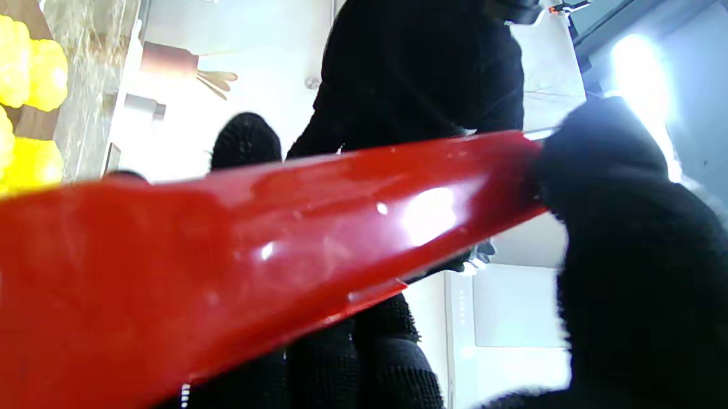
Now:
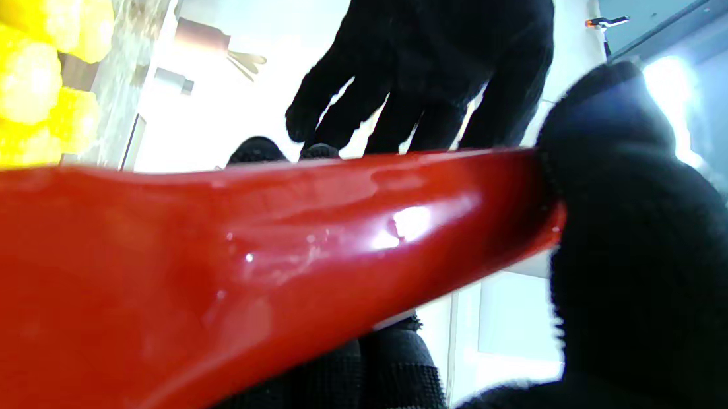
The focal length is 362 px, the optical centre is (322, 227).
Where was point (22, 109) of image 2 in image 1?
out of view
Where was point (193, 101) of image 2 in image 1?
[166, 125]
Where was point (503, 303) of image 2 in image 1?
[496, 295]
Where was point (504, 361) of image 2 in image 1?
[502, 353]
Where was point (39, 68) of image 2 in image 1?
out of view
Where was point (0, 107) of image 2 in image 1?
out of view
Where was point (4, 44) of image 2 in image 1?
out of view
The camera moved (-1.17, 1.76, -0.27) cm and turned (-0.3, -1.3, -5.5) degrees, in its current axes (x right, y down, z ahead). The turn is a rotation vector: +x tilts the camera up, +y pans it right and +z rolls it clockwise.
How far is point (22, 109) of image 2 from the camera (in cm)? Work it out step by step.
In image 1: out of view, so can't triangulate
Depth by eye: about 18.6 cm
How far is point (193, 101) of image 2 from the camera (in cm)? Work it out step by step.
In image 1: (166, 125)
Lens distortion: small
Without the rotation = (166, 125) rotated by (0.3, 1.3, 5.5) degrees = (186, 110)
Parallax in y = 110 - 101 = 9 px, too small to triangulate
Depth by eye: about 68.8 cm
